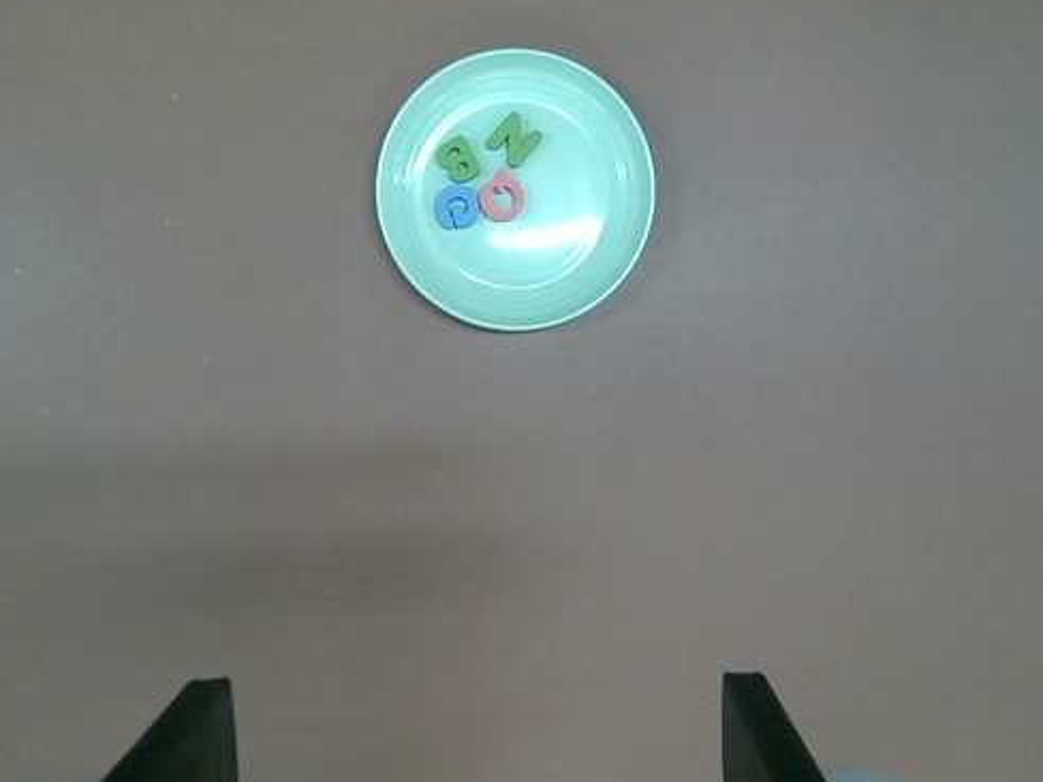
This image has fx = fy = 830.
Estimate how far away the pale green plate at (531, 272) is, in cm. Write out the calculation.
Real size ≈ 19.8 cm
Edge pixels: (515, 50), (515, 330)
Size in the image = 330 - 50 = 280 px
Distance from the camera = focal length * real size / size in the image = 830 * 19.8 / 280 = 58.7 cm
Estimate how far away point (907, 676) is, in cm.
63.5
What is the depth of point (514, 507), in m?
0.62
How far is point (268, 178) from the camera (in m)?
0.60
